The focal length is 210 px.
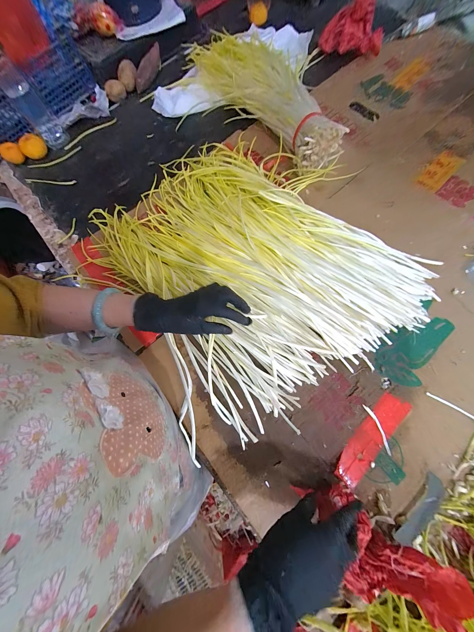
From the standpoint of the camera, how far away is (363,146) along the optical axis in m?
0.472

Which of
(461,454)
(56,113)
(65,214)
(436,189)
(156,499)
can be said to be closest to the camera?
(156,499)

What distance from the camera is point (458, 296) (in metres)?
0.377

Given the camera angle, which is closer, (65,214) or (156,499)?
(156,499)

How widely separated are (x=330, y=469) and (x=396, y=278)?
1.135 ft

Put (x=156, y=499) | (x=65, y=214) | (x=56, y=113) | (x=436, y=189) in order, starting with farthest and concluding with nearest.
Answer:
(x=56, y=113), (x=65, y=214), (x=436, y=189), (x=156, y=499)

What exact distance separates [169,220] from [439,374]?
0.584 m

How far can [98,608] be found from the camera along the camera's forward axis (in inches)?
4.91

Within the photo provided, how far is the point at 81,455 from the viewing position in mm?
155

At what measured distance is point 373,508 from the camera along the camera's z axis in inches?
12.35

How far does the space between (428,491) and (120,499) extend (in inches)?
16.76

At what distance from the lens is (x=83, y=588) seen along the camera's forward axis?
4.83 inches

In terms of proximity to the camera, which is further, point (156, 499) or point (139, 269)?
point (139, 269)

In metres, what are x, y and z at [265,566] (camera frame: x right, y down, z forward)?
(0.028, 0.247, 0.202)

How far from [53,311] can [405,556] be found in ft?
1.829

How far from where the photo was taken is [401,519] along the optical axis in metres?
0.304

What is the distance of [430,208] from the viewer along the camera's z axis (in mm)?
422

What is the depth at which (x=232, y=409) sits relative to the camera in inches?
14.10

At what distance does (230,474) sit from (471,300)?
52.5 cm

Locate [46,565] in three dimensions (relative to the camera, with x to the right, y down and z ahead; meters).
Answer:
(-0.106, 0.139, 0.115)

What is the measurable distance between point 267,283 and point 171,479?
1.072ft

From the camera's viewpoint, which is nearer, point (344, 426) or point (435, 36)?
point (344, 426)

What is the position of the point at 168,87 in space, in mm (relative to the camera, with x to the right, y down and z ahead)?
(-189, -632, 567)
